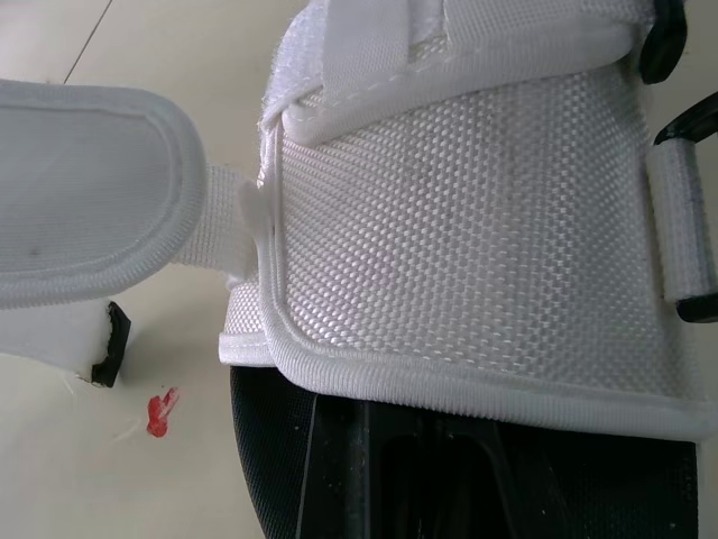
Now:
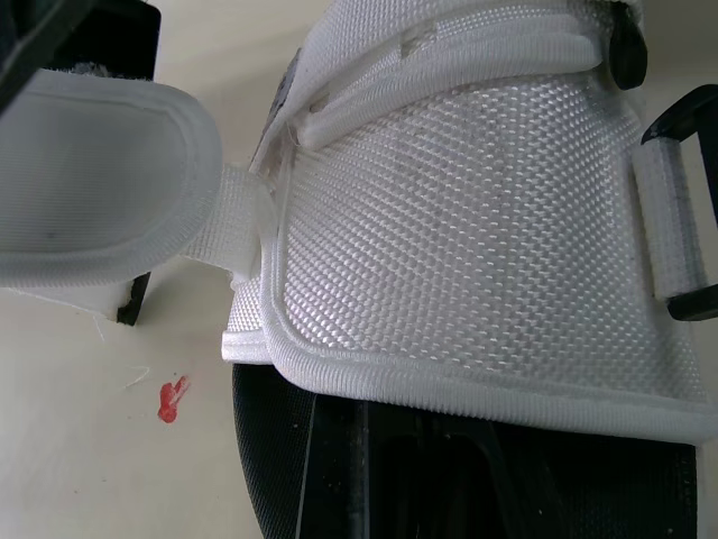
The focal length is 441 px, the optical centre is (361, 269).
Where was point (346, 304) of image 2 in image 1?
[355, 306]
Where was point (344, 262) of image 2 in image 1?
[353, 263]
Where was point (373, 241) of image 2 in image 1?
[382, 244]
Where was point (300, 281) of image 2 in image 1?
[304, 282]
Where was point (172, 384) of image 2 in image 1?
[160, 397]
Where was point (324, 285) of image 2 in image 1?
[331, 287]
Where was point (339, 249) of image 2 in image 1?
[346, 251]
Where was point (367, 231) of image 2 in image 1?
[376, 233]
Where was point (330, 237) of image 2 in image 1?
[335, 238]
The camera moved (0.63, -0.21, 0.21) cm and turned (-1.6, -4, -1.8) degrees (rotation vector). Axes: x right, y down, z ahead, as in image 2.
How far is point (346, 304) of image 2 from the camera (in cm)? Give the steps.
Same point in image 1: (355, 306)
Lens distortion: small
Without the rotation = (355, 306) rotated by (1.6, 4, 1.8) degrees = (385, 294)
Parallax in x = 385 - 346 = 39 px
Pixels from centre = 385 - 361 = 24 px
Depth = (focal length * move right - pixels from centre * move ahead) / parallax = (441 * 0.63 - 24 * 0.21) / 39 = (277.83 - 5.04) / 39 = 272.79 / 39 = 7.0 cm
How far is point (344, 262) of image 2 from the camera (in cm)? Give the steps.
Same point in image 1: (353, 263)
Lens distortion: small
Without the rotation = (353, 263) rotated by (1.6, 4, 1.8) degrees = (384, 251)
Parallax in x = 384 - 344 = 40 px
Pixels from centre = 384 - 361 = 23 px
Depth = (focal length * move right - pixels from centre * move ahead) / parallax = (441 * 0.63 - 23 * 0.21) / 40 = (277.83 - 4.83) / 40 = 273 / 40 = 6.8 cm
